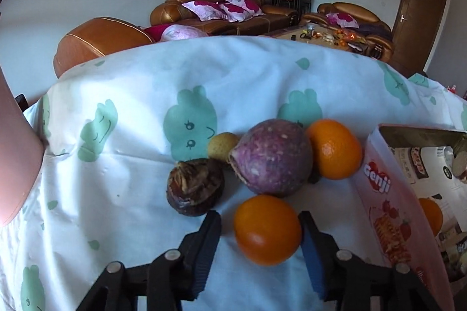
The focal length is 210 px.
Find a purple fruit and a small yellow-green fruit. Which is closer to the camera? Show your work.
Purple fruit: pixel (270, 158), depth ≈ 11.0 cm
Small yellow-green fruit: pixel (220, 145), depth ≈ 14.1 cm
Compare the depths: 11.0 < 14.1
Answer: purple fruit
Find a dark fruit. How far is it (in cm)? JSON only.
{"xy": [196, 183], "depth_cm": 11.8}
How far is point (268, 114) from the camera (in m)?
0.163
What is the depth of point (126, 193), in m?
0.128
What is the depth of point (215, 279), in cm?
10.2
